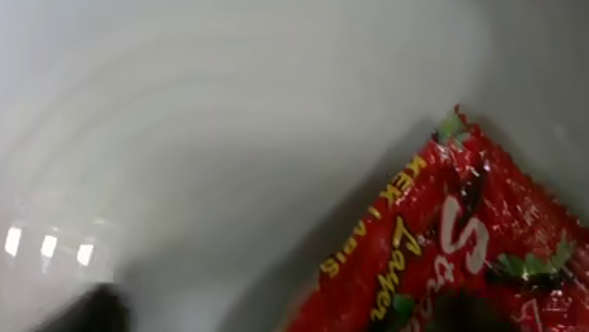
Input: How much distance lies between the surface at (484, 196) and the surface at (434, 64), point to point?
Output: They're about 27 mm apart.
Input: depth of the surface at (512, 39)
Output: I'd estimate 98 mm.
Input: How far from the camera would you say the surface at (535, 262) is?
Output: About 98 mm from the camera.
Input: Taking depth into account, what's the distance between the surface at (513, 309) and the surface at (389, 61)?
Output: Estimated: 53 mm.
Input: How far from the camera would you say the surface at (434, 64) is?
Output: The depth is 100 mm.
Input: What's the straight distance from the surface at (512, 39) over to the surface at (535, 262)?
Output: Approximately 43 mm.
Input: What is the depth value of the surface at (251, 76)?
Output: 98 mm.
Input: What's the camera's distance to the surface at (389, 61)?
Output: I'd say 99 mm.
